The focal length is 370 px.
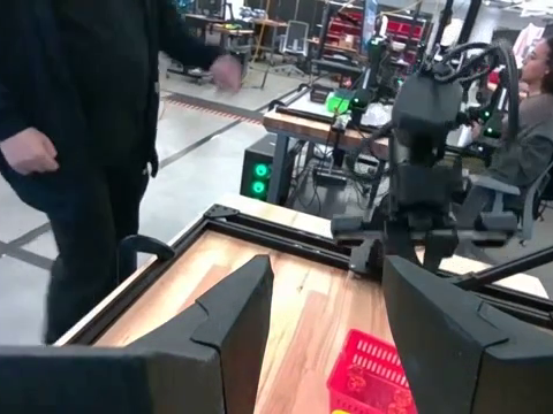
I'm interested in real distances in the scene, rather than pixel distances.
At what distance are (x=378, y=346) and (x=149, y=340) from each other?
1.654 ft

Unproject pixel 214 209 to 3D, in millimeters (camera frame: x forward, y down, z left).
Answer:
(840, 7, 135)

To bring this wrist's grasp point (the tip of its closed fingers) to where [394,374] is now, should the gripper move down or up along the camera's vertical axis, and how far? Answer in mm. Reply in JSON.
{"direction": "down", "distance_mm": 210}

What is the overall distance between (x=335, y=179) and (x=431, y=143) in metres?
2.54

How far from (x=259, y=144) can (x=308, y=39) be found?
306.5 centimetres

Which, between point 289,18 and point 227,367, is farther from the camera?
point 289,18

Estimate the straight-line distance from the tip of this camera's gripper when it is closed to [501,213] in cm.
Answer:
32.9

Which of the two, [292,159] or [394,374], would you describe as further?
[292,159]

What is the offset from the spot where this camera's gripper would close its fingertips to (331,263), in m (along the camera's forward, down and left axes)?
(0.639, 0.095, -0.095)

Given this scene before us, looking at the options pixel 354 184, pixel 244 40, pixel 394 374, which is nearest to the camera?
pixel 394 374

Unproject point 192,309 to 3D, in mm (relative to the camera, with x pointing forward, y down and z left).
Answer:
(72, 20, 16)

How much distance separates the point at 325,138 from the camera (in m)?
1.73

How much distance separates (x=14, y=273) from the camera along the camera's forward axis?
185.7 cm

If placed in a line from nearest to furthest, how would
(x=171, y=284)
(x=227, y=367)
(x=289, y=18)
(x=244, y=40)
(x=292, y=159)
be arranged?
(x=227, y=367) < (x=171, y=284) < (x=292, y=159) < (x=289, y=18) < (x=244, y=40)

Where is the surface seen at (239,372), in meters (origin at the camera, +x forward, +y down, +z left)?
(0.068, 0.030, 0.007)

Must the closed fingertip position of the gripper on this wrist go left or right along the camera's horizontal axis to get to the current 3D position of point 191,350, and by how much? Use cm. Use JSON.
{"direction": "left", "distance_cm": 2.9}

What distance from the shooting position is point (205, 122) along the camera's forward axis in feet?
14.88

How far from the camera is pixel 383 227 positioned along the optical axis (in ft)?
1.28

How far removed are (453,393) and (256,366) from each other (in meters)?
0.04

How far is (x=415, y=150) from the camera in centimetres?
36.9

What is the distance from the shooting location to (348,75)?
2936mm

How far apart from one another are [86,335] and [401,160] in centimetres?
45.7

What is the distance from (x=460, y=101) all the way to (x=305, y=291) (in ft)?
1.39

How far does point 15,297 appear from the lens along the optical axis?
1.72m

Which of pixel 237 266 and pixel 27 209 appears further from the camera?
pixel 27 209

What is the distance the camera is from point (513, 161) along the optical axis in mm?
1624

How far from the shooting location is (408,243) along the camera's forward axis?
14.51 inches
